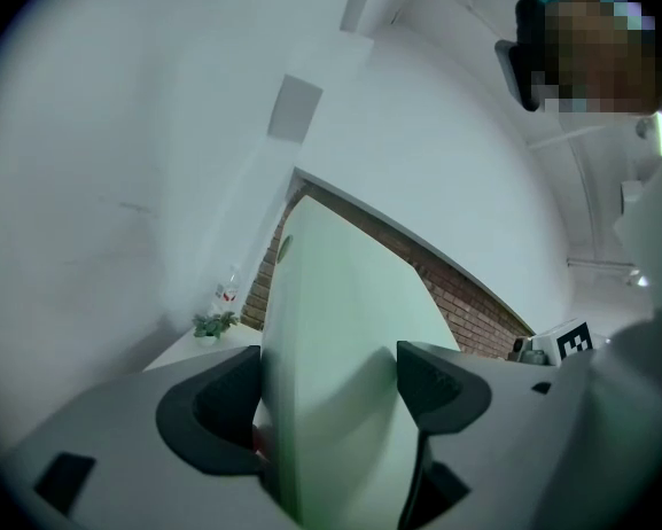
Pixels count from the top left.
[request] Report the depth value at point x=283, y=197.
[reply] I'd estimate 73.3 centimeters.
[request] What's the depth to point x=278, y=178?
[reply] Maybe 59.2 centimeters.
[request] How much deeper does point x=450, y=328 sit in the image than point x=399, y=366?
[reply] Around 99.5 centimeters, I think.
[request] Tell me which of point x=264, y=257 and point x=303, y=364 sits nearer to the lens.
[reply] Closer: point x=303, y=364
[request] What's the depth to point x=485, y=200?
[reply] 84.2 centimeters from the camera.
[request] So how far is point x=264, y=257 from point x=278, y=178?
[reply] Just about 38.1 centimeters.
